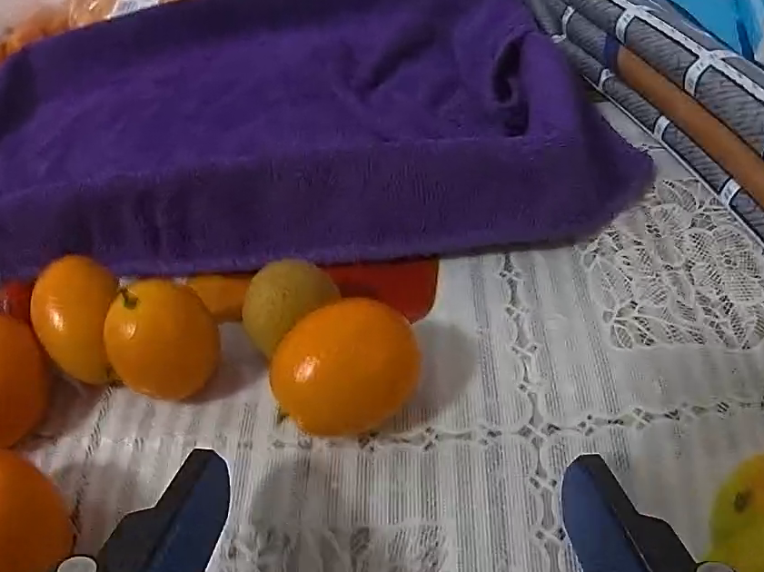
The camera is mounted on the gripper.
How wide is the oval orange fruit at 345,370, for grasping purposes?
Roughly 3.5 cm.
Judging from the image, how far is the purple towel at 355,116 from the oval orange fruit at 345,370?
Somewhere around 13.9 cm.
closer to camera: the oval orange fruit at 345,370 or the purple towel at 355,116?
The oval orange fruit is nearer the lens.
